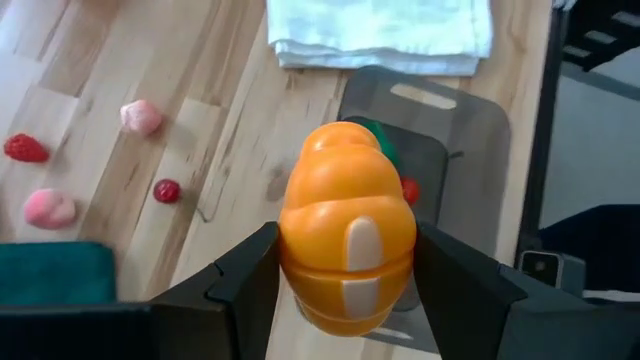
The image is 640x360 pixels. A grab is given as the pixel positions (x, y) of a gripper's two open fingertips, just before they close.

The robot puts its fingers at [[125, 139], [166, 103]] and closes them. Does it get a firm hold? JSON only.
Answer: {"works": true}

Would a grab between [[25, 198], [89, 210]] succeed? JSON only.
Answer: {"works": true}

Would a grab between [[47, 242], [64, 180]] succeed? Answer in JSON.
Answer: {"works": true}

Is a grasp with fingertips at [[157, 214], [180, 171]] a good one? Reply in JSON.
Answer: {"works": true}

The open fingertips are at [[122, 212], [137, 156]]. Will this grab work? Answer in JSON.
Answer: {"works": false, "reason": "misses"}

